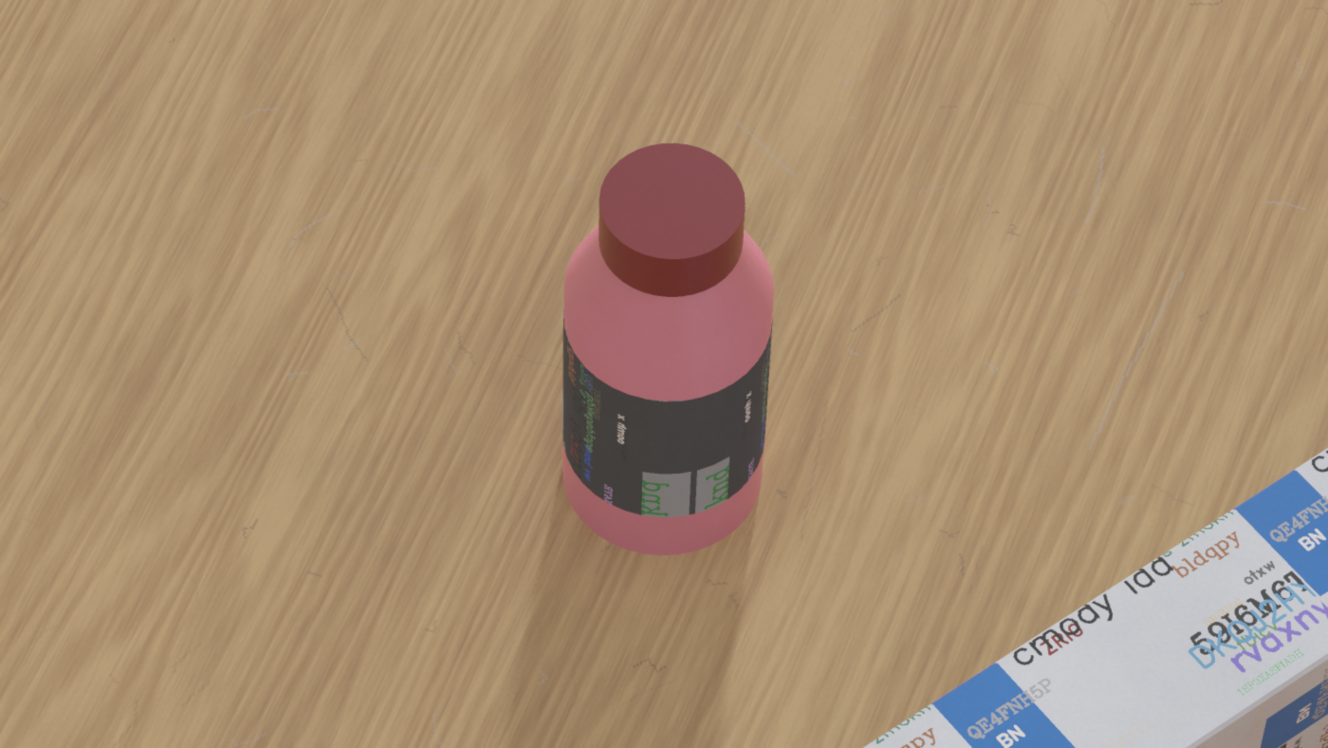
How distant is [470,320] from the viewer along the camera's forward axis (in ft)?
3.703

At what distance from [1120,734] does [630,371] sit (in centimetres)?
12.6

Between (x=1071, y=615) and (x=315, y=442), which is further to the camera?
(x=315, y=442)

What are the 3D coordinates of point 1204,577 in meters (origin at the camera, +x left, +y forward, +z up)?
(-0.112, 1.041, -0.042)

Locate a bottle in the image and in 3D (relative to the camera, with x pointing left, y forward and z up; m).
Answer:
(666, 356), at (0.000, 1.035, 0.004)

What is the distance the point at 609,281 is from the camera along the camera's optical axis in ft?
3.390

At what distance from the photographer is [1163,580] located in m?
1.041

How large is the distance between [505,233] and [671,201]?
124 mm

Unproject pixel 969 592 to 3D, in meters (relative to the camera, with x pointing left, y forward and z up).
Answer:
(-0.067, 1.089, -0.048)

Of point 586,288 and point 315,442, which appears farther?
point 315,442

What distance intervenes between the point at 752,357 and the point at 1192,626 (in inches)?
4.23

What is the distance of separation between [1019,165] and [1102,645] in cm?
16.4

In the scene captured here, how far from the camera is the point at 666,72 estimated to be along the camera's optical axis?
3.843 ft

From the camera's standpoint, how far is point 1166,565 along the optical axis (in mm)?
1043

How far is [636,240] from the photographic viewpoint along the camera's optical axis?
1.019 meters

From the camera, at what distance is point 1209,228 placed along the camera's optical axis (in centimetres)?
114.8

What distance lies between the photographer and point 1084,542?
1097 mm

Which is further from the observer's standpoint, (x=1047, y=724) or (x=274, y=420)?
(x=274, y=420)
